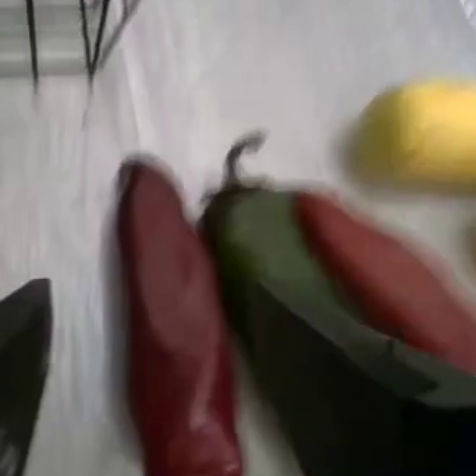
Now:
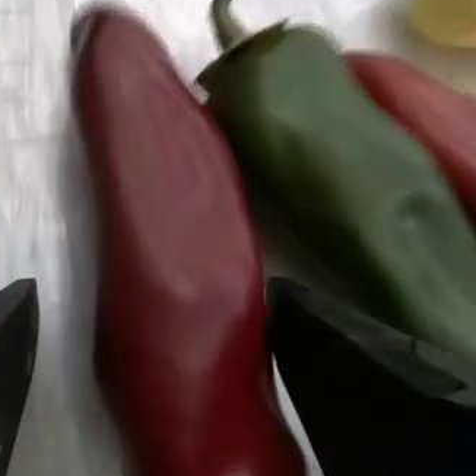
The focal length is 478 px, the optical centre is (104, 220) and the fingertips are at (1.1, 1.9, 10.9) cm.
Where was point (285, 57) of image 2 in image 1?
[254, 204]
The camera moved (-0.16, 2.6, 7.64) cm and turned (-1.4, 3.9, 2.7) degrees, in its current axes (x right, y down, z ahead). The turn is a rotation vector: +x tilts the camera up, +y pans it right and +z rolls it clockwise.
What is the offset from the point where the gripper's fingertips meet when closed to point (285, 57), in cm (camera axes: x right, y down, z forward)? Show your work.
In image 1: (254, 204)
Lens distortion: small
Without the rotation = (254, 204) rotated by (1.4, -3.9, -2.7) degrees = (218, 187)
Disparity in y = 187 − 57 = 130 px
Pixels from centre = 187 − 220 = -33 px
Depth = (focal length × move down − pixels from centre × move ahead) / disparity = (478 × 2.6 − (-33) × 7.64) / 130 = (1242.8 − (-252.12)) / 130 = 1494.92 / 130 = 11.5 cm
Right of the camera = (x − centre x) × depth / focal length = (285 − 104) × 11.5 / 478 = 4.4 cm
Down from the camera = (y − centre y) × depth / focal length = (57 − 220) × 11.5 / 478 = -3.9 cm
From the fingertips = (right, down, depth) − fingertips = (4.4, -3.9, 11.5) − (1.1, 1.9, 10.9) = (3.3, -5.8, 0.6) cm
Between the fingers? no
